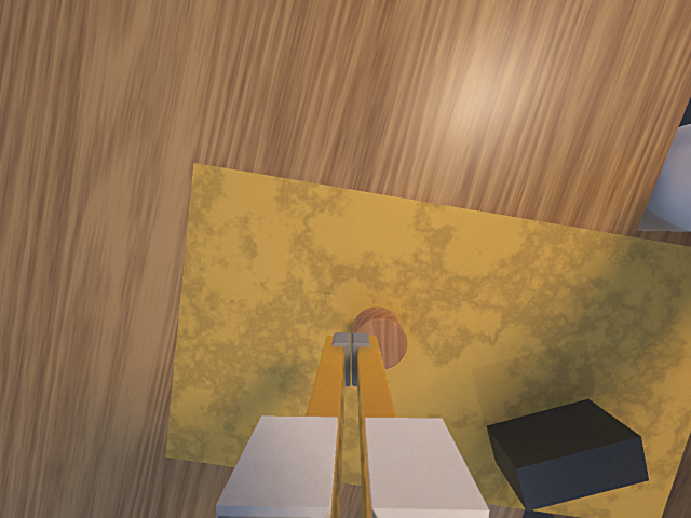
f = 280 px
Q: What's the 3D distance the cylinder at (384, 331) to the block at (567, 453) in inches? Number only.
A: 6.2
Q: i need the depth for the block at (567, 453)
(in inches) Number only.
A: 7.9
Q: In terms of distance to the camera, which is greater: the spot at (555, 492) or the spot at (674, 441)?
A: spot at (674, 441)
Q: How much distance lies between the spot at (266, 176) and the spot at (674, 441), point to point in inches? Number only.
A: 16.4
Q: If I'm looking through this camera, how far away is the cylinder at (384, 331) in inches? Number only.
A: 7.9
